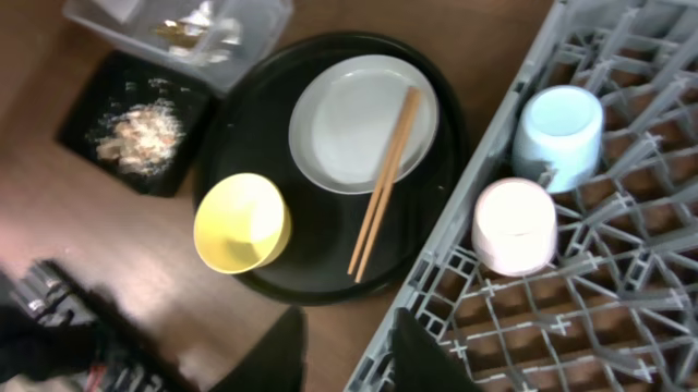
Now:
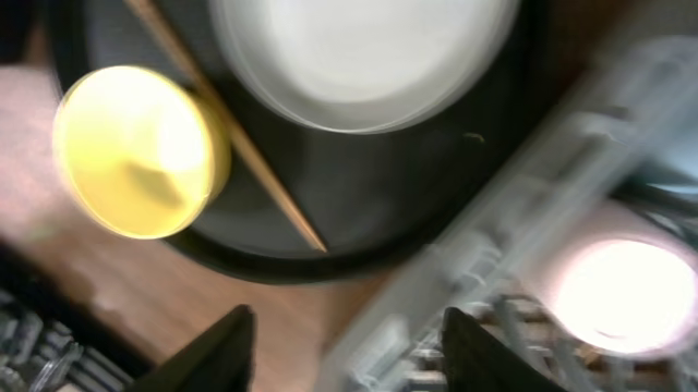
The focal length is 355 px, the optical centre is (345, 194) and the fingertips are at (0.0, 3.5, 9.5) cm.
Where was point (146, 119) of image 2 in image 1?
[244, 209]
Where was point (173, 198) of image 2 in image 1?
[253, 257]
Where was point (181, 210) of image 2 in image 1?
[257, 262]
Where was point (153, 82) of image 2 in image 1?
[255, 181]
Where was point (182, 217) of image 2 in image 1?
[258, 263]
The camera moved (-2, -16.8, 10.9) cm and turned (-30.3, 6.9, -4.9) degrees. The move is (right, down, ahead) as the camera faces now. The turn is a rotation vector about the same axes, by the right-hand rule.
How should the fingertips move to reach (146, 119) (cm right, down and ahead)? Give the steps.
Match in image 1: (244, 209)
Lens distortion: small
With the camera's turn undone = (244, 209) rotated by (30.3, -6.9, 4.9) degrees = (185, -12)
Disparity in y = -12 − 119 = -131 px
Pixels from centre = -12 − 194 = -206 px
Depth = (focal length × move down − pixels from centre × move ahead) ÷ disparity = (355 × (-16.8) − (-206) × 10.9) ÷ (-131) = (-5964 − (-2245.4)) ÷ (-131) = -3718.6 ÷ (-131) = 28.4 cm
Right of the camera ≈ -16.1 cm
Down from the camera ≈ -6.1 cm
Offset = (right, down, depth) − fingertips = (-16.1, -6.1, 28.4) − (0.0, 3.5, 9.5) = (-16.1, -9.6, 18.9) cm
Between the fingers? no
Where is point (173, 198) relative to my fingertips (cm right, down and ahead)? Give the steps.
Match in image 1: (253, 257)
Lens distortion: small
With the camera's turn undone = (253, 257) rotated by (30.3, -6.9, 4.9) degrees = (201, 50)
Disparity in y = 50 − 198 = -148 px
Pixels from centre = 50 − 194 = -144 px
Depth = (focal length × move down − pixels from centre × move ahead) ÷ disparity = (355 × (-16.8) − (-144) × 10.9) ÷ (-148) = (-5964 − (-1569.6)) ÷ (-148) = -4394.4 ÷ (-148) = 29.7 cm
Right of the camera = (x − centre x) × depth ÷ focal length = (173 − 345) × 29.7 ÷ 355 = -14.4 cm
Down from the camera = (y − centre y) × depth ÷ focal length = (198 − 194) × 29.7 ÷ 355 = 0.3 cm
Offset = (right, down, depth) − fingertips = (-14.4, 0.3, 29.7) − (0.0, 3.5, 9.5) = (-14.4, -3.2, 20.2) cm
Between the fingers? no
